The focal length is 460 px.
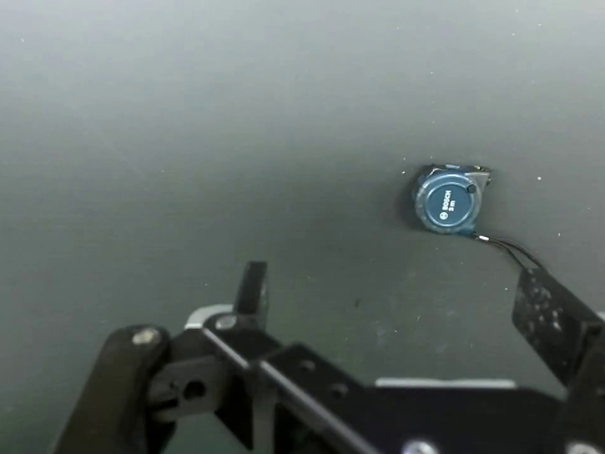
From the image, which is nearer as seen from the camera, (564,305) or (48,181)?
(564,305)

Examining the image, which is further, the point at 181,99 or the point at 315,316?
the point at 315,316

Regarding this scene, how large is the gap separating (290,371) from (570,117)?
40.4 cm

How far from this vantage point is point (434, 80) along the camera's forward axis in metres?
0.401

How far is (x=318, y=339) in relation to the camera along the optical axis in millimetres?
515

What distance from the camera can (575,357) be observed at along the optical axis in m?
0.127

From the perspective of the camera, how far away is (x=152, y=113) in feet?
1.464

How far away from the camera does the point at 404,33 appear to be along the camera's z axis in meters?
0.391

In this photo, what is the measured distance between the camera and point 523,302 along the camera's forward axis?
15.7 centimetres

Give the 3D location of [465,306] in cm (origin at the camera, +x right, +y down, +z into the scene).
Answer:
(16.8, 8.2, 47.5)

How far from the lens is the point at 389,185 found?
1.444 feet

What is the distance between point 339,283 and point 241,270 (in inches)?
4.14

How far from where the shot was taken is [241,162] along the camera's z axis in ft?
1.483

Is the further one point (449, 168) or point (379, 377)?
point (379, 377)

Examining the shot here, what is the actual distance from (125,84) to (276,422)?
0.417m

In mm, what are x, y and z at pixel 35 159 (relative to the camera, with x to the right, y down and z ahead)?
(-276, -70, 482)

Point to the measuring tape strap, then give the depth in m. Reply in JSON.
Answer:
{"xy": [499, 241], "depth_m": 0.444}

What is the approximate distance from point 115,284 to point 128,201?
10.5 centimetres
